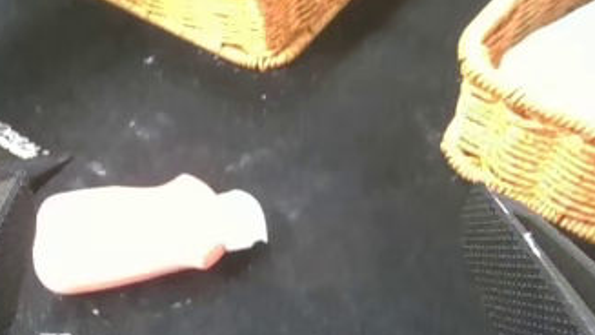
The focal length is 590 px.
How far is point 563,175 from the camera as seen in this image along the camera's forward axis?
10.74 inches

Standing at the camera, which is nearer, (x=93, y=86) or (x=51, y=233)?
(x=51, y=233)

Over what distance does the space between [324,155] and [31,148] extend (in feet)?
0.582

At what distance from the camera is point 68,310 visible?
288 mm

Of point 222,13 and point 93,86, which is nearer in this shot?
point 222,13

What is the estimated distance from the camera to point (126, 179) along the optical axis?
0.333 m

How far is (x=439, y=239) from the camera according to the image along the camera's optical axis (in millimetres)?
292

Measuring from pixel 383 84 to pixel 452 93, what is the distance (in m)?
0.037

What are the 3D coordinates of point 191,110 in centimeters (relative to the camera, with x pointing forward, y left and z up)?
(35.9, 6.5, 3.5)

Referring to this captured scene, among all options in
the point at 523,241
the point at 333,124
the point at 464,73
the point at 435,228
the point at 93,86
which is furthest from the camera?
the point at 93,86

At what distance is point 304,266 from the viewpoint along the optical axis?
290mm

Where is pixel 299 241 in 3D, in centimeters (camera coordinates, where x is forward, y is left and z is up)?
(29.9, 0.0, -3.7)

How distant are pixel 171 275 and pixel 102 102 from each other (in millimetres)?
138

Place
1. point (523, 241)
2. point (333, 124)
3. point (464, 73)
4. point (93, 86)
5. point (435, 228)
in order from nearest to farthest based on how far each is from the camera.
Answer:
point (523, 241) < point (464, 73) < point (435, 228) < point (333, 124) < point (93, 86)

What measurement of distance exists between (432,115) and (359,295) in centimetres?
11.2

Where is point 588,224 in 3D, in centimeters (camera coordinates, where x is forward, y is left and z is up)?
(28.3, -12.7, -2.6)

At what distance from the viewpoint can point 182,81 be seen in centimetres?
37.4

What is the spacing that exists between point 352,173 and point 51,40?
244 mm

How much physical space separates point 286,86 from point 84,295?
0.168 m

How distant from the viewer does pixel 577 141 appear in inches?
9.93

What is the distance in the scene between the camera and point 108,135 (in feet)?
1.164

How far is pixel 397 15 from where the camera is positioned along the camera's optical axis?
38.3 cm

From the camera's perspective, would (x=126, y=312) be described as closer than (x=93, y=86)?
Yes
